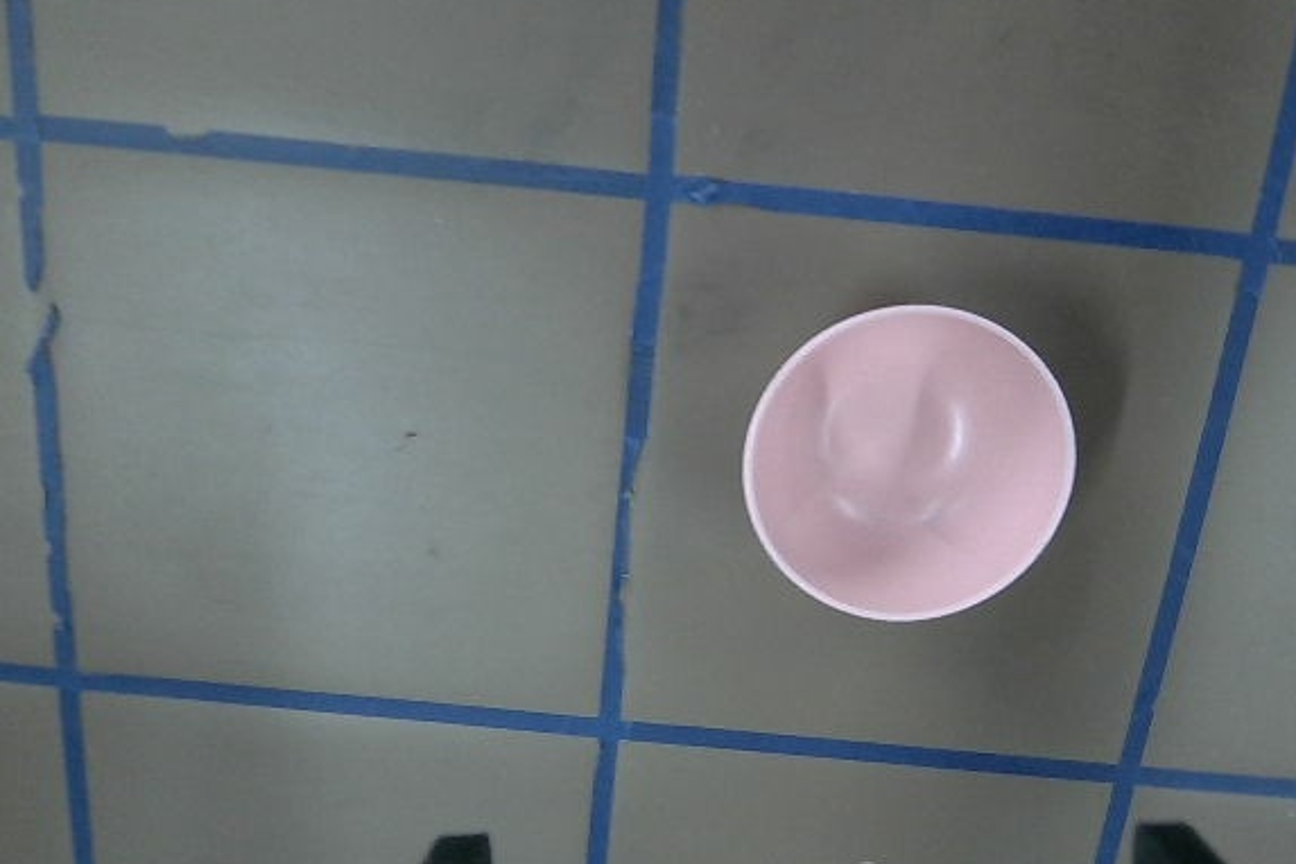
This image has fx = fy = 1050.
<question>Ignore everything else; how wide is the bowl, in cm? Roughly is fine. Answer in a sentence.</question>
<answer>The bowl has a width of 12 centimeters.</answer>
